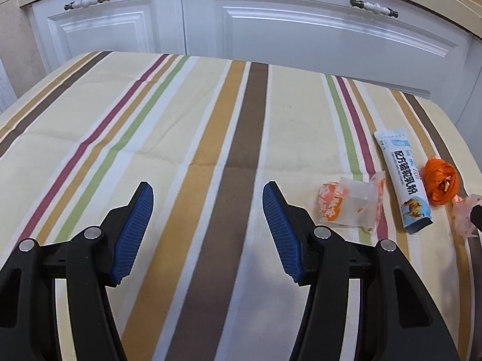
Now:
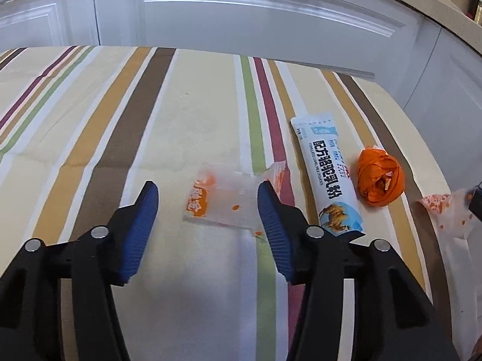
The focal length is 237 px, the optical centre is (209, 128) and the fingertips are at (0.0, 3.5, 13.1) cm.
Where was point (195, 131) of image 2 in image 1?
[303, 139]
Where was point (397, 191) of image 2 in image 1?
[454, 192]
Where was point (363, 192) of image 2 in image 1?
[429, 193]
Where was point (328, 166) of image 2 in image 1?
[406, 170]
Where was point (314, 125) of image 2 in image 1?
[392, 138]
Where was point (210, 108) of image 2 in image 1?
[311, 121]
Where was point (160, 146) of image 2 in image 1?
[278, 151]
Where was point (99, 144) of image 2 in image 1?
[222, 146]
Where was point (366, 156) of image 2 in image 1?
[431, 164]
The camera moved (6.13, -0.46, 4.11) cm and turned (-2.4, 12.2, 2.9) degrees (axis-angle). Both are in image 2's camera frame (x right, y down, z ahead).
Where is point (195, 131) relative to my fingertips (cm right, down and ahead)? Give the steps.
In image 1: (303, 139)
Lens distortion: too large to triangulate
Depth ≈ 21.5 cm
Right of the camera = (x − centre x) × depth / focal length = (195 − 209) × 21.5 / 237 = -1.3 cm
Down from the camera = (y − centre y) × depth / focal length = (131 − 128) × 21.5 / 237 = 0.3 cm
Offset = (right, down, depth) − fingertips = (-1.3, 0.3, 21.5) − (0.0, 3.5, 13.1) = (-1.3, -3.2, 8.4) cm
Between the fingers? no
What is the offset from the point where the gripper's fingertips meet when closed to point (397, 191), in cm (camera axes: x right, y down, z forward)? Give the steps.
In image 1: (454, 192)
Lens distortion: too large to triangulate
Depth ≈ 13.7 cm
Right of the camera ≈ 14.8 cm
Down from the camera ≈ 4.9 cm
Offset = (right, down, depth) − fingertips = (14.8, 4.9, 13.7) − (0.0, 3.5, 13.1) = (14.8, 1.4, 0.6) cm
Between the fingers? no
